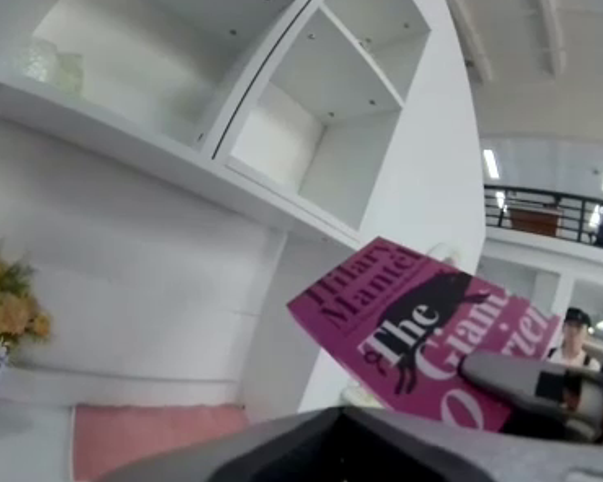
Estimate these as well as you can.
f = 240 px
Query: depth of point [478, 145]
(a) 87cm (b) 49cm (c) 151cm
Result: c
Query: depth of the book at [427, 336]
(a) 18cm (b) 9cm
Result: a
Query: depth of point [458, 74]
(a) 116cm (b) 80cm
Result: a
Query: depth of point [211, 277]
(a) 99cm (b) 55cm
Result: b
